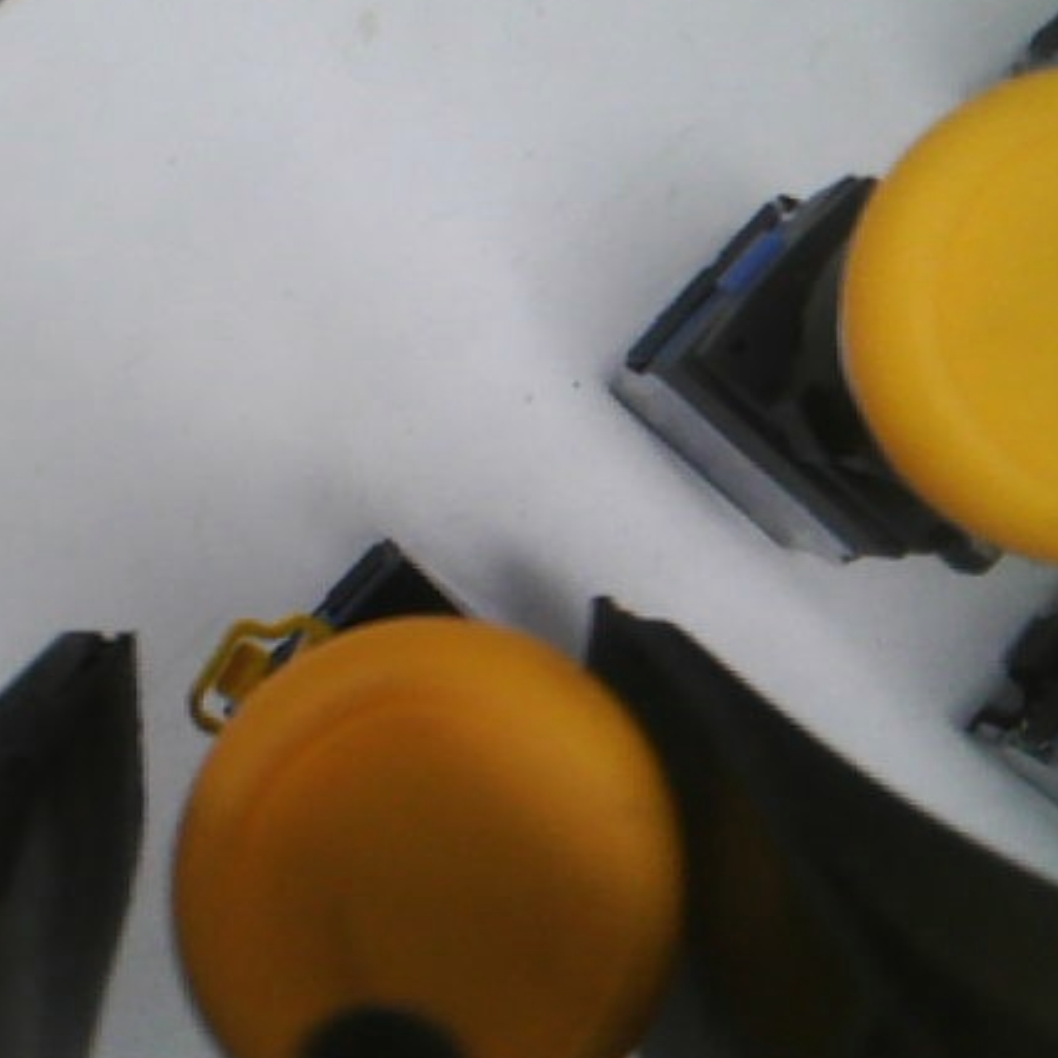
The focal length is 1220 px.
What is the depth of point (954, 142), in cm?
9.4
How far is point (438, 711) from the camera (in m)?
0.09
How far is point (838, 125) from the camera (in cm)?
16.9
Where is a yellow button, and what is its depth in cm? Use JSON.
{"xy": [428, 855], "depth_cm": 8.7}
